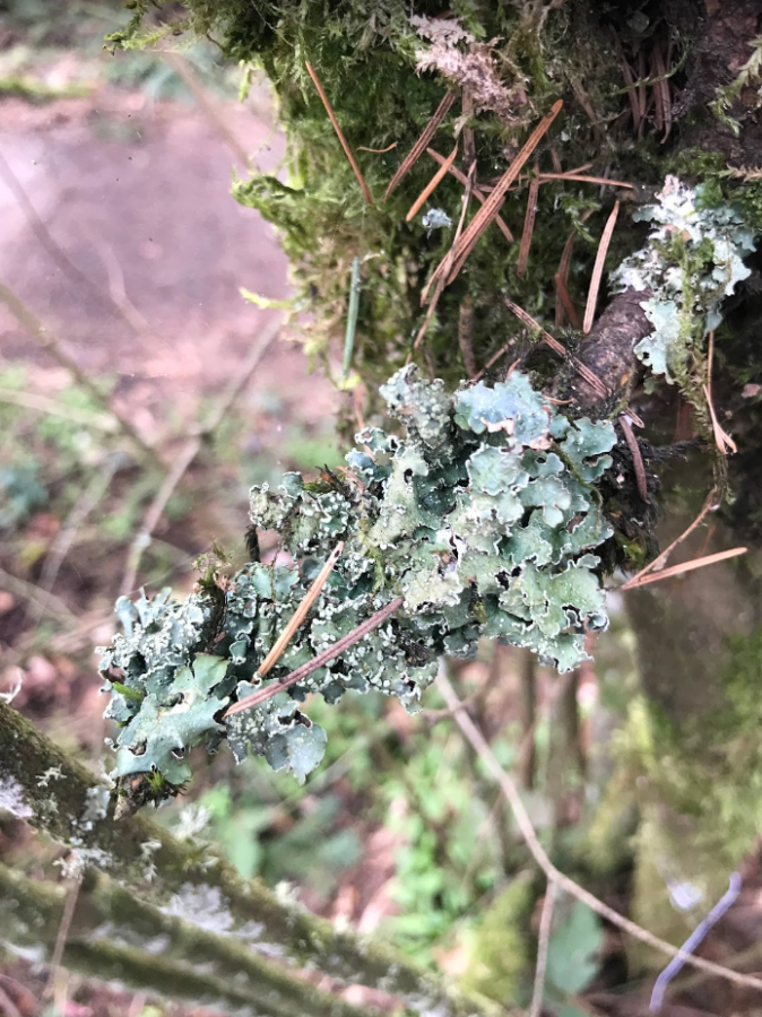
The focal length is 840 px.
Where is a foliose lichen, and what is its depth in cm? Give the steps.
Location: (404, 537)
Endpoints: (119, 736), (612, 437)
Span in the image = √((612 − 119)² + (736 − 437)²) = 577 px
True span ≈ 6.0 cm
Distance = focal length × true span ÷ span in the image = 840 × 6.0 ÷ 577 = 8.7 cm
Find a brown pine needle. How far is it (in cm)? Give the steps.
Location: (498, 197)
Endpoints: (446, 276), (561, 100)
Span in the image = √((561 − 446)² + (276 − 100)²) = 210 px
True span ≈ 2.8 cm
Distance = focal length × true span ÷ span in the image = 840 × 2.8 ÷ 210 = 11.2 cm
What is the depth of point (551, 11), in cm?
9.8
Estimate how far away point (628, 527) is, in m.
0.094
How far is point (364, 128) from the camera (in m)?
0.112
